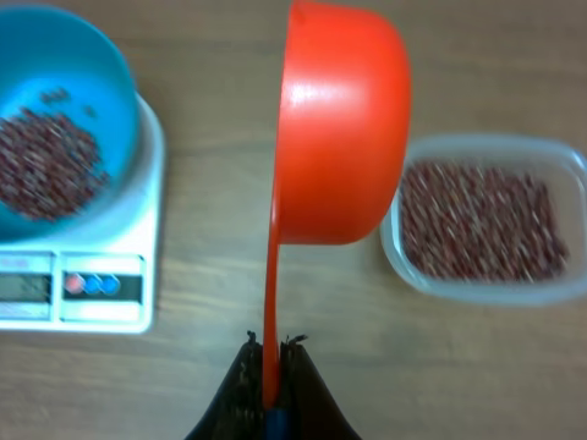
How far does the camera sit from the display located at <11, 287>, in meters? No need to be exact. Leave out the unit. 0.31
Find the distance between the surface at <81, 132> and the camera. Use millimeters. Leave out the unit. 313
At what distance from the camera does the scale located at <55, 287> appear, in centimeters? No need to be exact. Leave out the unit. 32
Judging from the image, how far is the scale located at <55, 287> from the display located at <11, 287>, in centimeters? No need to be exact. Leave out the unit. 4
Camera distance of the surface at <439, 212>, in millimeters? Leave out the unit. 317
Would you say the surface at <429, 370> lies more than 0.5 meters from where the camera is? no
